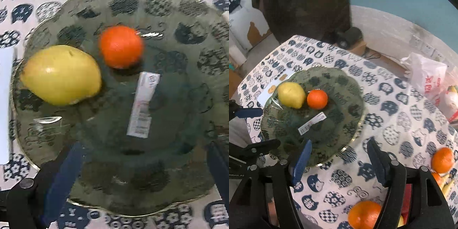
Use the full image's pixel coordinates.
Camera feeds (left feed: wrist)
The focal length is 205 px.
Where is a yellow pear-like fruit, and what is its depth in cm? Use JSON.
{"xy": [61, 74], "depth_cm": 17.2}
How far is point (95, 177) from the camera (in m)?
0.19
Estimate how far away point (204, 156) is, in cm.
20.1
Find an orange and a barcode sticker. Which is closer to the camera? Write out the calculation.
Orange: pixel (121, 46), depth ≈ 20.1 cm
Barcode sticker: pixel (143, 108), depth ≈ 22.2 cm
Compare the depths: 20.1 < 22.2
Closer to the camera: orange
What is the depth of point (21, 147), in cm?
16.4
